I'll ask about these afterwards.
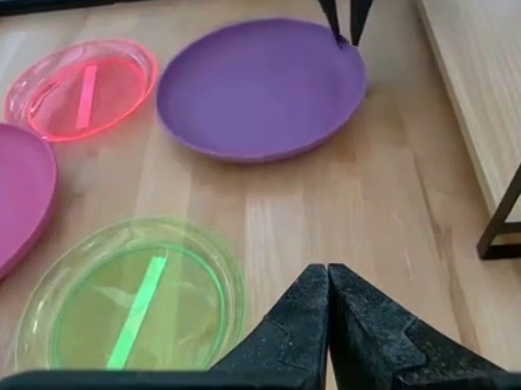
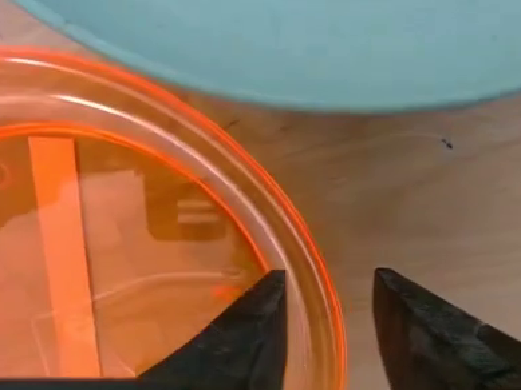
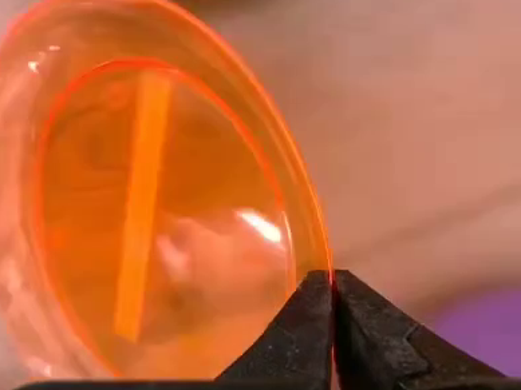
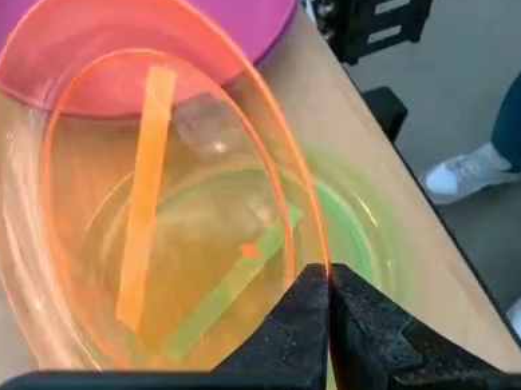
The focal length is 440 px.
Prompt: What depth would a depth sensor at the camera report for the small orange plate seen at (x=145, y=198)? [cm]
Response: 15.1 centimeters

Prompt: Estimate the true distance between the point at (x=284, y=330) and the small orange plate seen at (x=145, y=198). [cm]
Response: 9.4 centimeters

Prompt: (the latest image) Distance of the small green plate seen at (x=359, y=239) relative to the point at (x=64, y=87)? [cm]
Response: 14.4 centimeters

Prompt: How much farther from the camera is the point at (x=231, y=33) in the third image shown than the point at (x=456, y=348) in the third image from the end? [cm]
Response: 10.0 centimeters

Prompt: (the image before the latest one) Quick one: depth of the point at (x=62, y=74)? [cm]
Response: 15.6 centimeters

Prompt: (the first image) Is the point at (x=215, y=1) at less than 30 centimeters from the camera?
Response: no

